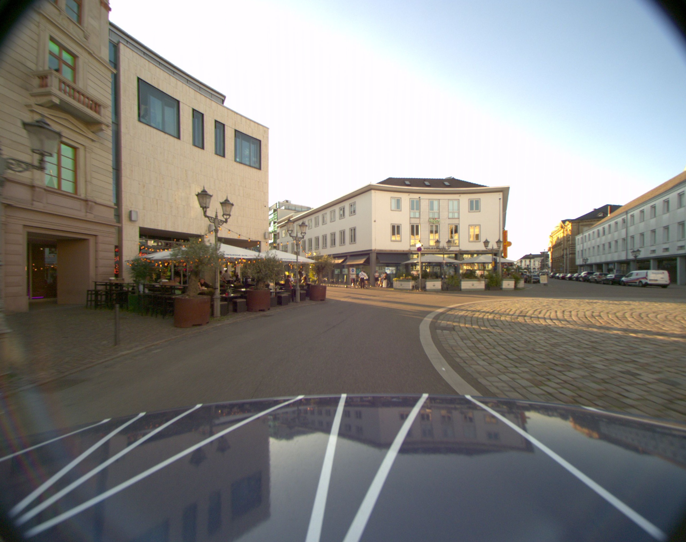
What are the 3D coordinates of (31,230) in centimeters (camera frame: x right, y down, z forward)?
(-1209, -167, 931)

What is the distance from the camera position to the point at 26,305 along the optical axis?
910 centimetres

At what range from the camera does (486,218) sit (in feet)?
91.9

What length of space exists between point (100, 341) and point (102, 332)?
3.89 ft

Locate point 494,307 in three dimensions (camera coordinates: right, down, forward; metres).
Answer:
(6.74, 1.54, 10.84)

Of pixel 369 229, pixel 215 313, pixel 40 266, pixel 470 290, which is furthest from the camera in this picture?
pixel 369 229

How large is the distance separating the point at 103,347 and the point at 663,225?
53.8 m

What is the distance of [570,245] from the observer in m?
76.7

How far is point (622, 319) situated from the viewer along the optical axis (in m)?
7.68

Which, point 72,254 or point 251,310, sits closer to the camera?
point 251,310

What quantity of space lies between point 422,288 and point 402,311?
11558mm

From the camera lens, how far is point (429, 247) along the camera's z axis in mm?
28351

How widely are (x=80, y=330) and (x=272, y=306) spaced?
20.7 feet

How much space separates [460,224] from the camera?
28.4 meters

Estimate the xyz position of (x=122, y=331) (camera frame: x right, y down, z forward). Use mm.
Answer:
(-6669, 1742, 7229)

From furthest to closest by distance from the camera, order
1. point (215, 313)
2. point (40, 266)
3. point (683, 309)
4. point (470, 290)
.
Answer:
point (470, 290) > point (40, 266) > point (683, 309) > point (215, 313)

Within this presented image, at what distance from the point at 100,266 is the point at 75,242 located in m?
1.46

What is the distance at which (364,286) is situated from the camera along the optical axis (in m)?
23.8

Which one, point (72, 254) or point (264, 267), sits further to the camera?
point (72, 254)

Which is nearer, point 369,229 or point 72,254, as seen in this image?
point 72,254

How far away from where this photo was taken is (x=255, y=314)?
10016mm

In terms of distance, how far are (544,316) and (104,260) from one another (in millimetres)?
19257

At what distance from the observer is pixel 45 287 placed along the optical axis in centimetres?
1401
